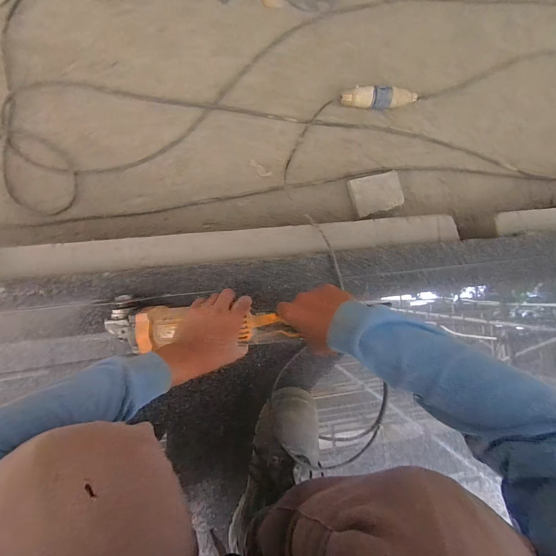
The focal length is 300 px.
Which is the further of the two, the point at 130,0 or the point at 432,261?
the point at 130,0

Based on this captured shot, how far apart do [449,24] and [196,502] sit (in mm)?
1370

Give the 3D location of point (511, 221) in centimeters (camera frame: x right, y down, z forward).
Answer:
(52.0, -12.5, 66.9)

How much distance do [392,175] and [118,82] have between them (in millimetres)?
729

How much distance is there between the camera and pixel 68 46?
28.43 inches

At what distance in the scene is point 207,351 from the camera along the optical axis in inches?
16.06

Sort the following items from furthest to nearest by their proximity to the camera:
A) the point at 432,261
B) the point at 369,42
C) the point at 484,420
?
the point at 369,42, the point at 432,261, the point at 484,420

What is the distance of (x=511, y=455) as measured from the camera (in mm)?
252

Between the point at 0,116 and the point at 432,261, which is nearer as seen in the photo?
the point at 432,261

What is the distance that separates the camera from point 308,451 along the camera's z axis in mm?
502

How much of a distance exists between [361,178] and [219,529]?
80.4 cm

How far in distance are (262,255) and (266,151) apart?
317mm

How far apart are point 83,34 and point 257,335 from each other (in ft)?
2.788

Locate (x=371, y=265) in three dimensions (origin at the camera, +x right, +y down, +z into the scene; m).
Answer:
(0.184, -0.025, 0.593)

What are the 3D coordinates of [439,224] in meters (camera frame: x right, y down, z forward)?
(0.350, -0.115, 0.651)

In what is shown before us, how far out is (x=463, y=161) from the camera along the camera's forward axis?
0.829m

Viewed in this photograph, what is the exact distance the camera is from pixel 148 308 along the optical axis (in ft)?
1.613

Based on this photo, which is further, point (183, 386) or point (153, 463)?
point (183, 386)

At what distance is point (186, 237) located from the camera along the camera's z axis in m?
0.604

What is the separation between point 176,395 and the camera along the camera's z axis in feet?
1.798

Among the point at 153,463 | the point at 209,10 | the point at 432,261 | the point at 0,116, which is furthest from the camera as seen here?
the point at 209,10

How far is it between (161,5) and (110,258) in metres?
0.645

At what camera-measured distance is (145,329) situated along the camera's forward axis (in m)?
0.461
